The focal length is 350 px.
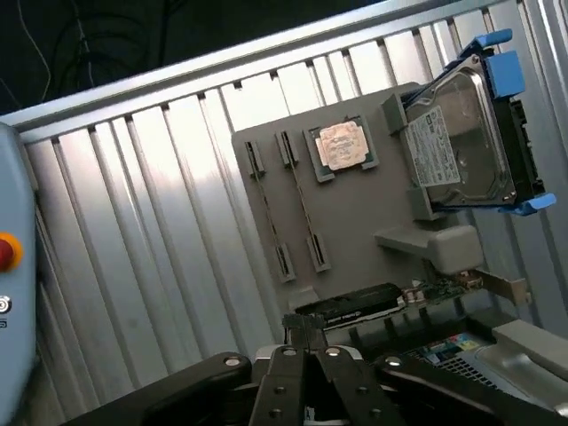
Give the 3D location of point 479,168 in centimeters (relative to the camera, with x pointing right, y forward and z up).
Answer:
(13.8, 24.3, 3.4)

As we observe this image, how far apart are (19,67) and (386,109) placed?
1356 mm

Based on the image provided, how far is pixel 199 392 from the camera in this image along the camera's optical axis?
89mm

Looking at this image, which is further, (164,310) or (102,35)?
(102,35)

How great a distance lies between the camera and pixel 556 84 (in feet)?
1.243

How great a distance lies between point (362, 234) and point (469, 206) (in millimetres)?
111

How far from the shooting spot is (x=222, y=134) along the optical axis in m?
0.368

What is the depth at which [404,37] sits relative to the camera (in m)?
0.371

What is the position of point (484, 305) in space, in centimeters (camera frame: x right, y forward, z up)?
(22.2, 38.2, -9.8)

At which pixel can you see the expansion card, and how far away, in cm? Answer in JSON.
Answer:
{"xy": [356, 304], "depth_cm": 30.0}

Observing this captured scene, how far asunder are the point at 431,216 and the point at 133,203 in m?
0.301

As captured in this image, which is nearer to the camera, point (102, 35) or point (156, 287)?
point (156, 287)

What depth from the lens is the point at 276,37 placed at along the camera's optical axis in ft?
1.199

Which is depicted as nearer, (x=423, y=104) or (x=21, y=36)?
(x=423, y=104)

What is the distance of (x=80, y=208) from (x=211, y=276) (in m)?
0.155

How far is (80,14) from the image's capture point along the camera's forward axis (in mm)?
1165

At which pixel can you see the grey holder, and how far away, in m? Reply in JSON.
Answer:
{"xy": [356, 204], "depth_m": 0.363}

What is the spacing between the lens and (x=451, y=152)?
271mm

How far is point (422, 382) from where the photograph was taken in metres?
0.090
